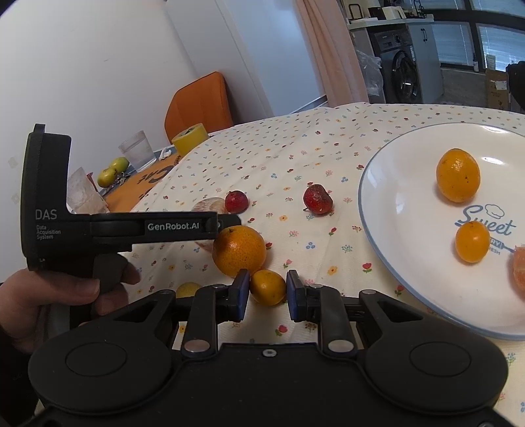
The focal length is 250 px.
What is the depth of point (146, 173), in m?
0.575
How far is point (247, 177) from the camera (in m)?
0.309
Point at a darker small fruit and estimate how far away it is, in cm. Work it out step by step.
Pixel: (318, 200)
Edges: (307, 187), (326, 213)
Span in pixels = √((326 - 307)² + (213 - 187)²) = 32 px
Actual span ≈ 2.8 cm
Distance = focal length · actual span / span in pixels = 250 · 2.8 / 32 = 21.9 cm
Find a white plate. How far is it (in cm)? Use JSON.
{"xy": [409, 223], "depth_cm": 15.9}
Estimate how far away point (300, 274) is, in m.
0.176
